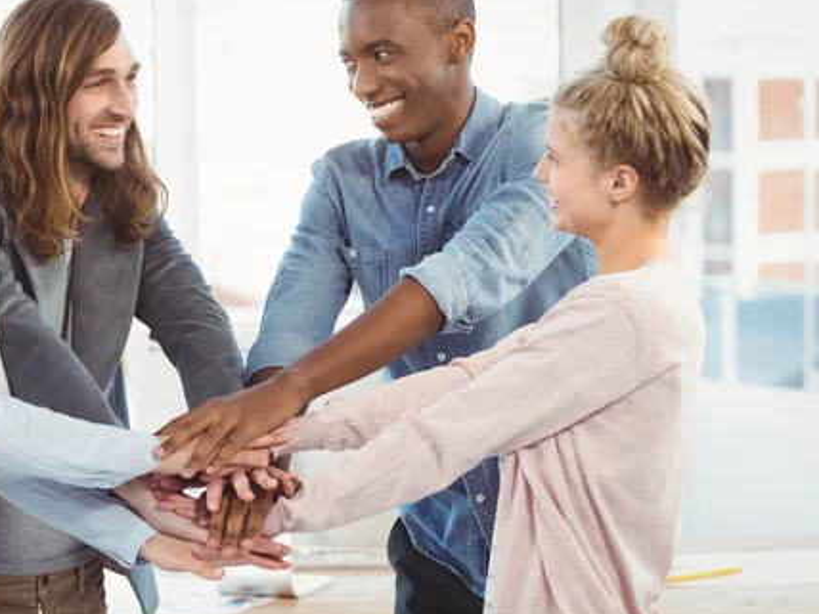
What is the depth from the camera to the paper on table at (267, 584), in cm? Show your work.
Edge pixels: (220, 580), (328, 585)
True size parallel to the image plane ≈ 23.8 cm
Apparent size = sqrt((328 - 220)^2 + (585 - 580)^2) = 108 px
Focal length ≈ 1400 px
Distance from the camera = focal length * true size / apparent size = 1400 * 23.8 / 108 = 308.5 cm
